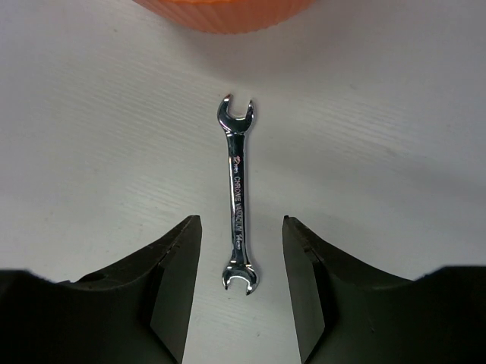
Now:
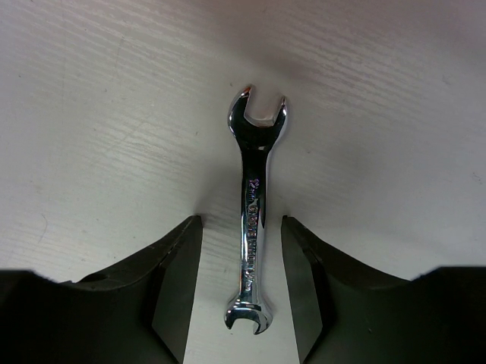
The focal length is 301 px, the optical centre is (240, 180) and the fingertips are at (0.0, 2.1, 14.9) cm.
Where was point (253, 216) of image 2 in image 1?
[237, 185]
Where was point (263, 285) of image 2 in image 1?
[251, 247]
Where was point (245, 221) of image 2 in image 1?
[232, 189]
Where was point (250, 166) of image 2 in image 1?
[233, 146]
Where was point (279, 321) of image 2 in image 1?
[266, 283]
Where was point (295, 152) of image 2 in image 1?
[263, 138]
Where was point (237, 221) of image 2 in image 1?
[227, 190]
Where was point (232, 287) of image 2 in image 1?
[227, 249]
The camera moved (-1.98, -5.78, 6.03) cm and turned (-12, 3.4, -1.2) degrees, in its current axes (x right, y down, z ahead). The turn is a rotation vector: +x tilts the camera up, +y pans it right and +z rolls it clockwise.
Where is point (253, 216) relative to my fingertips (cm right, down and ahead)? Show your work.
Same point in image 1: (237, 185)
Lens distortion: small
Without the rotation = (237, 185) rotated by (12, -3.4, 1.2) degrees = (219, 121)
Parallax in y = 121 - 216 = -95 px
Pixels from centre = 121 - 180 = -59 px
Depth = (focal length · move down - pixels from centre · move ahead) / parallax = (301 · (-5.78) - (-59) · 6.03) / (-95) = (-1739.78 - (-355.77)) / (-95) = -1384.01 / (-95) = 14.6 cm
Right of the camera = (x - centre x) · depth / focal length = (253 - 240) · 14.6 / 301 = 0.6 cm
Down from the camera = (y - centre y) · depth / focal length = (216 - 180) · 14.6 / 301 = 1.7 cm
From the fingertips = (right, down, depth) - fingertips = (0.6, 1.7, 14.6) - (0.0, 2.1, 14.9) = (0.6, -0.4, -0.3) cm
Between the fingers? yes
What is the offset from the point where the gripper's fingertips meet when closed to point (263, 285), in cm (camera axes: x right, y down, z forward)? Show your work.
Same point in image 1: (251, 247)
Lens distortion: small
Without the rotation = (251, 247) rotated by (12, -3.4, 1.2) degrees = (232, 183)
Parallax in y = 183 - 285 = -102 px
Pixels from centre = 183 - 180 = 3 px
Depth = (focal length · move down - pixels from centre · move ahead) / parallax = (301 · (-5.78) - 3 · 6.03) / (-102) = (-1739.78 - 18.09) / (-102) = -1757.87 / (-102) = 17.2 cm
Right of the camera = (x - centre x) · depth / focal length = (263 - 240) · 17.2 / 301 = 1.3 cm
Down from the camera = (y - centre y) · depth / focal length = (285 - 180) · 17.2 / 301 = 6.0 cm
From the fingertips = (right, down, depth) - fingertips = (1.3, 6.0, 17.2) - (0.0, 2.1, 14.9) = (1.3, 3.9, 2.3) cm
Between the fingers? no
